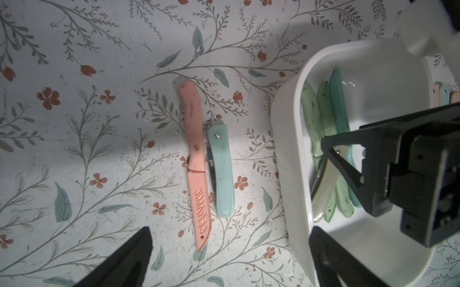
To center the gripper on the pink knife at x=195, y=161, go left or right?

left

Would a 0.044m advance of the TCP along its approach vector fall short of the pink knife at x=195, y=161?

yep

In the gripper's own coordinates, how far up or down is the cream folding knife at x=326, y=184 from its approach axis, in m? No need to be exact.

down 0.05m

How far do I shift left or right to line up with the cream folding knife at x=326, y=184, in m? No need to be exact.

right 0.12m

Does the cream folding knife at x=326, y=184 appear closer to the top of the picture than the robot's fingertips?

yep

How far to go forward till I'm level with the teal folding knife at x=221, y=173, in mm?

78mm

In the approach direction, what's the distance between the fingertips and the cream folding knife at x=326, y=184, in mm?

99mm

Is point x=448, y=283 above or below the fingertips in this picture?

below

